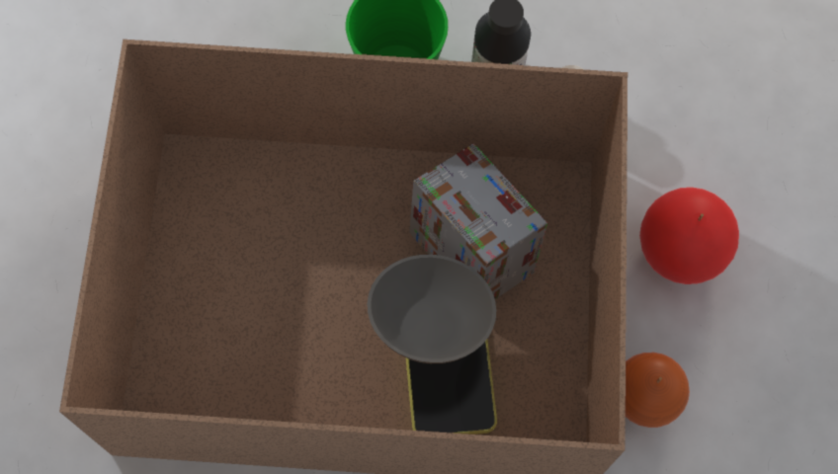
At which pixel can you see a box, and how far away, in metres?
(477, 219), 1.000 metres

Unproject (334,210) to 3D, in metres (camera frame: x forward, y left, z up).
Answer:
(1.106, 0.076, 0.024)

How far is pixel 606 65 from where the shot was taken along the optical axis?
1165 millimetres

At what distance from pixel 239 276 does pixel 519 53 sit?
313mm

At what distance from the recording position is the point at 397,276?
1.010m

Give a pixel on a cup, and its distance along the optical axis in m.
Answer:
(397, 28), 1.143 m

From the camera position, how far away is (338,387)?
105.0 cm

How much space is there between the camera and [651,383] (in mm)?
1000

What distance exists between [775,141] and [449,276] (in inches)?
13.78

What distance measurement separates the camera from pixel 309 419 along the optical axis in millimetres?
1040

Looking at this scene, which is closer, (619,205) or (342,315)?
(619,205)

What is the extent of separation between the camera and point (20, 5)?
1.178 metres

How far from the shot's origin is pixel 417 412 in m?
1.035

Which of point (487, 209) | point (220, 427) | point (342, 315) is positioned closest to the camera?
point (220, 427)

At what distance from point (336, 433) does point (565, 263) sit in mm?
310

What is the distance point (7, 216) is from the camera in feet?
3.618

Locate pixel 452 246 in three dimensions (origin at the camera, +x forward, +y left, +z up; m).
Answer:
(1.023, -0.027, -0.008)

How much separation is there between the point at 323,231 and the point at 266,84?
149mm

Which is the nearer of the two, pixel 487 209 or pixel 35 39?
pixel 487 209
